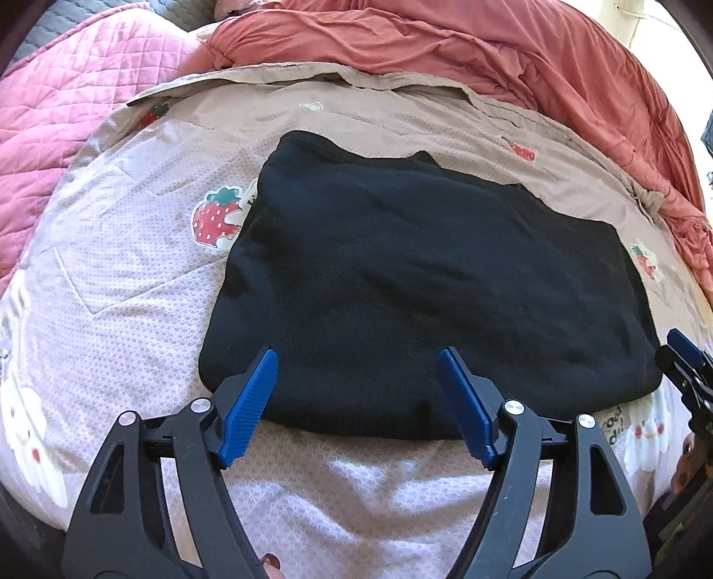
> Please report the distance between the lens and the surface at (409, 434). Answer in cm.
11.6 cm.
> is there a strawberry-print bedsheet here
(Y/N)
Y.
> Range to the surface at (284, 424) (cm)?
11.5 cm.
